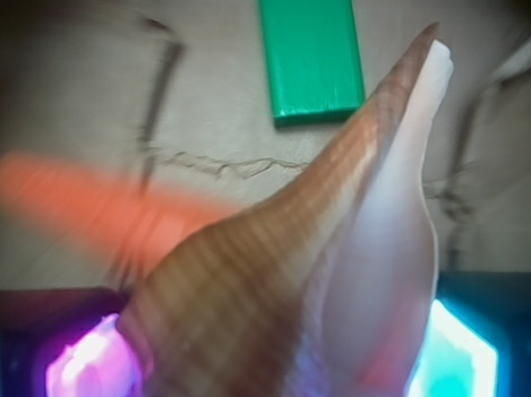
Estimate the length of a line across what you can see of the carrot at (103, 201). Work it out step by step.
Real size ≈ 2.7 cm
Edges: (91, 249), (111, 173)
Apparent size = sqrt((111 - 91)^2 + (249 - 173)^2) = 79 px
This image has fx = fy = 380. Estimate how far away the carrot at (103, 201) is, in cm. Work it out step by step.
Distance from the camera = focal length * real size / apparent size = 380 * 2.7 / 79 = 13.0 cm
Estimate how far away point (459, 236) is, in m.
0.126
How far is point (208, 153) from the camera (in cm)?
13.0
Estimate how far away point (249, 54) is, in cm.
13.1
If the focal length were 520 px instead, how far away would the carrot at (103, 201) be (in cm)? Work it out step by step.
Distance from the camera = focal length * real size / apparent size = 520 * 2.7 / 79 = 17.8 cm
